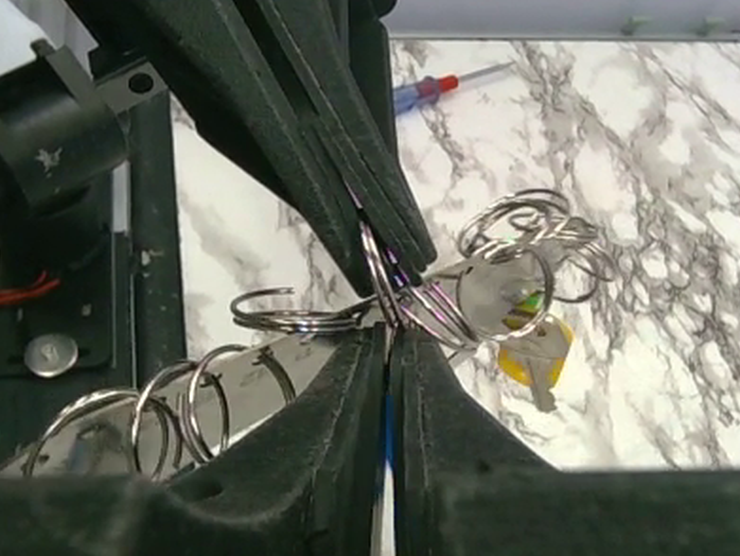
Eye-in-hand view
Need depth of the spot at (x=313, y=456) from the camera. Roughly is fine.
Approximately 0.09 meters.
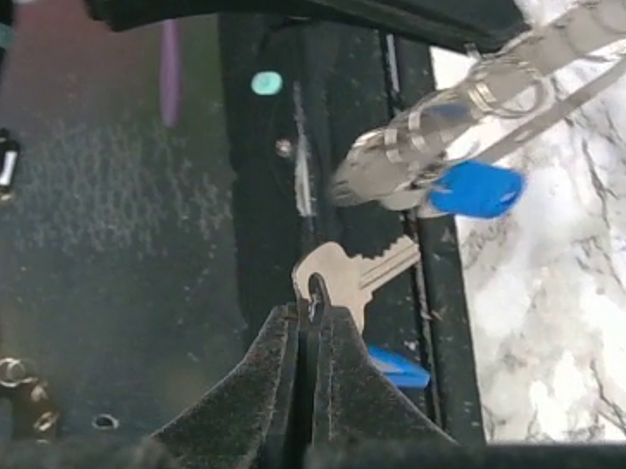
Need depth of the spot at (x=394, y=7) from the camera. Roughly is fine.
Approximately 0.19 meters.
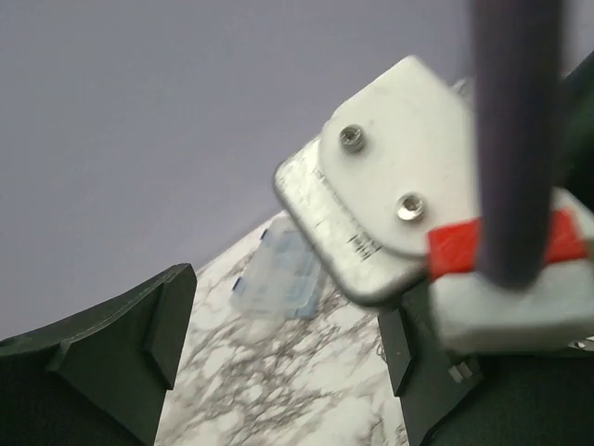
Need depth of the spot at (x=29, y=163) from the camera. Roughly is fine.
Approximately 0.57 meters.
